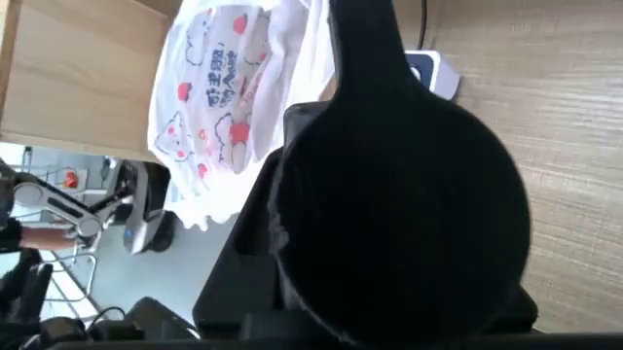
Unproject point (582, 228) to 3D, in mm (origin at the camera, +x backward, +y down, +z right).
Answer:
(-258, 47, 221)

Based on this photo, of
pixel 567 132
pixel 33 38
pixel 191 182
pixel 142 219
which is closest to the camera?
pixel 567 132

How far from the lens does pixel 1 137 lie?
22.80 inches

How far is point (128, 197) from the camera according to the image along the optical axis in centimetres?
188.6

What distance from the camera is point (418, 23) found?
363mm

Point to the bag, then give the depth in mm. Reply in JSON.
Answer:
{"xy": [234, 87], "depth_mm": 525}

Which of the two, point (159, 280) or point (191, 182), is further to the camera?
point (159, 280)

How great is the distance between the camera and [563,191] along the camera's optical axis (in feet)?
0.879

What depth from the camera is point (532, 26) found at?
0.295 metres

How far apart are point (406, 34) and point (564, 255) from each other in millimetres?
272

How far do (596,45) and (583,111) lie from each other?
0.184ft

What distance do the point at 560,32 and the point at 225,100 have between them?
0.431 meters

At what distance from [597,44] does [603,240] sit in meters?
0.162

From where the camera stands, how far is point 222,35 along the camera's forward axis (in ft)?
1.595

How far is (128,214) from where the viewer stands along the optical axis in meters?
1.892

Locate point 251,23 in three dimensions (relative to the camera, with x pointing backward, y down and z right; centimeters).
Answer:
(-49.8, -23.4, -9.4)

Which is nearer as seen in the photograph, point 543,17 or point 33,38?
point 543,17

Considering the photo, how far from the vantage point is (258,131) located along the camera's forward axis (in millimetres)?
496
